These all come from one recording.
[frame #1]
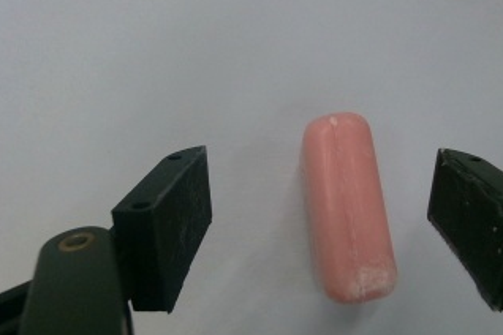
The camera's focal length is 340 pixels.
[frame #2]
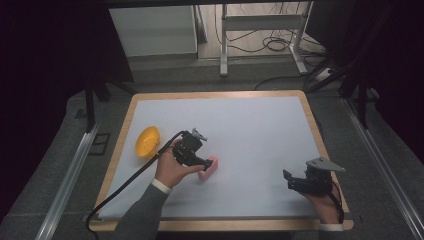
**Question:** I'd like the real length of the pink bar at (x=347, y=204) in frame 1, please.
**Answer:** 2.9 in.

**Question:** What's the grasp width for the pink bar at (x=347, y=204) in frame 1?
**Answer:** 1.2 in.

